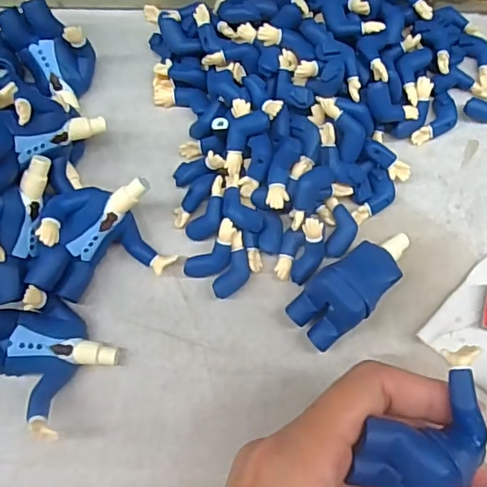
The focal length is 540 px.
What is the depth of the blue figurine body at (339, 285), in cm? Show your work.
Edge pixels: (298, 326), (407, 236)
Physical span ≈ 5.6 cm
Span in the image = √((407 − 298)² + (326 − 236)²) = 141 px
Depth = focal length × physical span ÷ span in the image = 540 × 5.6 ÷ 141 = 21.4 cm
